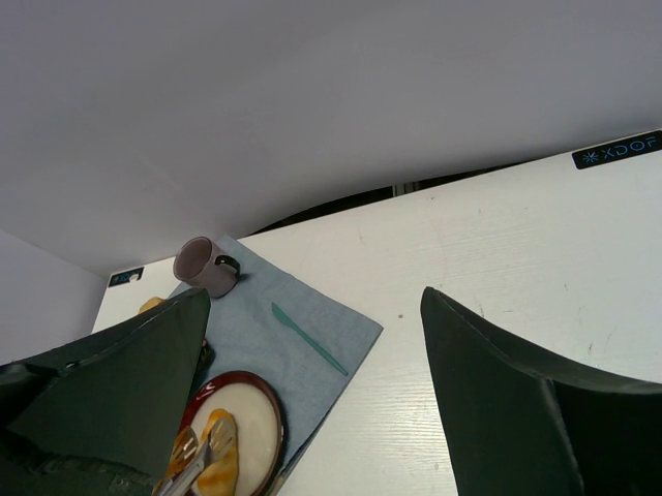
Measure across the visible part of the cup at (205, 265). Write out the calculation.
Real size: about 12.1 cm
Opposite edges: (179, 251), (236, 282)
Size in the image = sqrt((236 - 179)^2 + (282 - 251)^2) = 65 px
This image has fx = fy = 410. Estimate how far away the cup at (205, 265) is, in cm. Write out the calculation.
Depth = focal length * real size / size in the image = 410 * 12.1 / 65 = 76.3 cm
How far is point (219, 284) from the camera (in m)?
0.733
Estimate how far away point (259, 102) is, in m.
0.569
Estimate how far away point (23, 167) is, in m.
0.675
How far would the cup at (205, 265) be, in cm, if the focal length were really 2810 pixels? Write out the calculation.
Depth = focal length * real size / size in the image = 2810 * 12.1 / 65 = 523.1 cm
